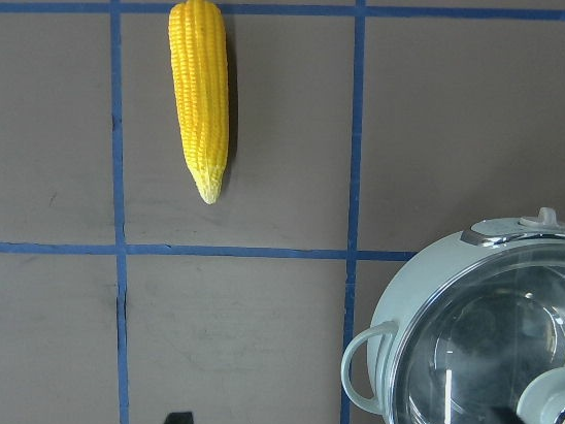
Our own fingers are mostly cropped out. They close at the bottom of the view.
What direction, left or right, puts the gripper in line with the corn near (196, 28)?
That's left.
How far is the pot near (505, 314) from the end of the gripper fingers? No need to be exact.
Estimated at 33 cm.
Give me the range from the camera to the corn. No need to be exact.
That's 42 cm.
Up-down offset from the TCP line to the corn, per the wrist camera? No need to be exact.
That's 23 cm up, gripper frame.
